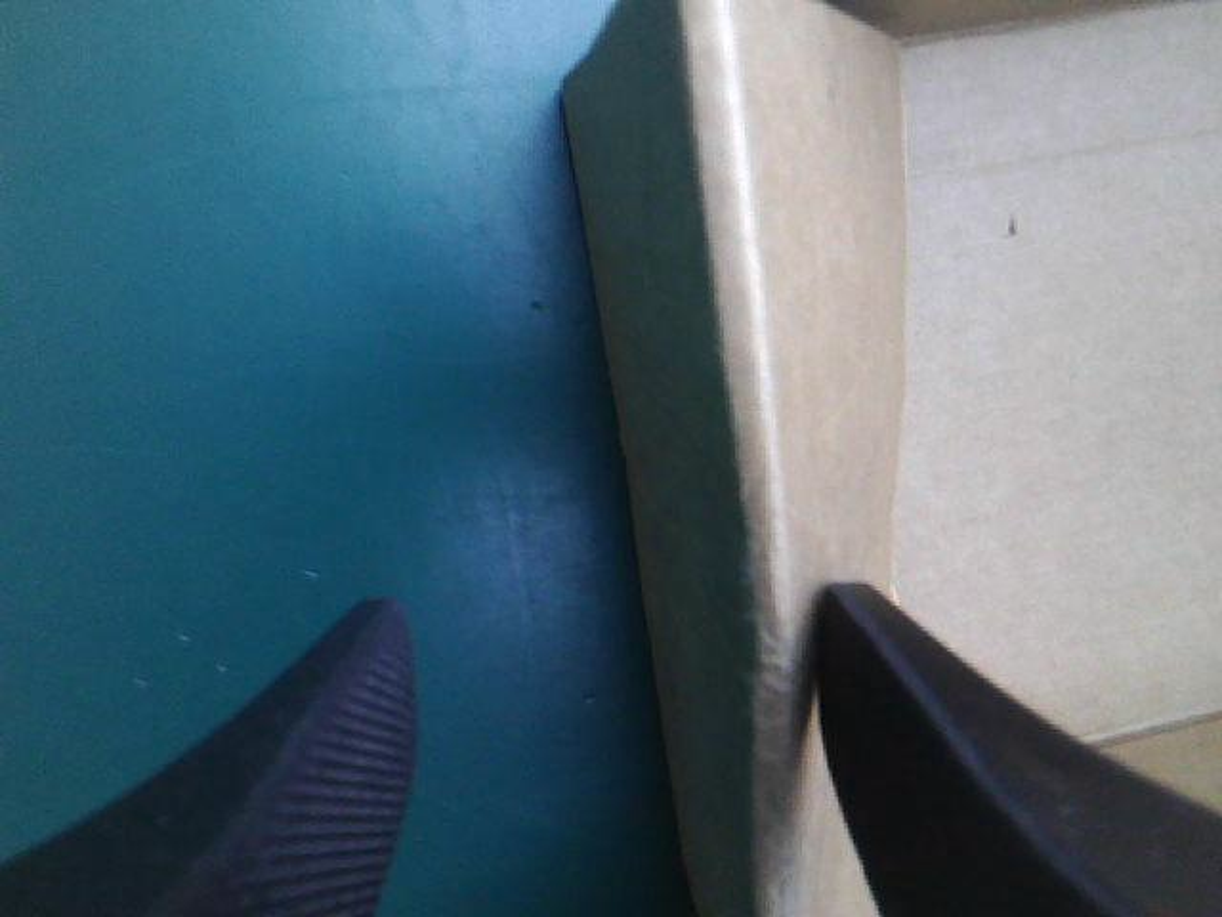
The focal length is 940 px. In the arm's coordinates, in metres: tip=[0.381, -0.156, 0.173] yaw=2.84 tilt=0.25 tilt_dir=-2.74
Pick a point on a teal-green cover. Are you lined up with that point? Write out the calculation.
Teal-green cover: pixel (230, 287)
Spot straight below the gripper: (533, 479)
Offset right in the image ≈ -0.059 m
Offset up in the image ≈ 0.044 m
Image right, in the arm's axes = (cos(yaw), sin(yaw)) = (cos(2.84), sin(2.84)) = (-0.955, 0.297)
Image up, in the arm's axes = (-sin(yaw), cos(yaw)) = (-0.297, -0.955)
Move = offset right * image right + offset up * image up = -0.059 * (-0.955, 0.297) + 0.044 * (-0.297, -0.955) = (0.043, -0.060) m
Target = tip + move = (0.381, -0.156) + (0.043, -0.060) = (0.424, -0.216) m
Length of the move = sqrt(0.043^2 + (-0.060)^2) = 0.074 m
Lined up (within 0.02 m)? 0.074 >= 0.02, so no
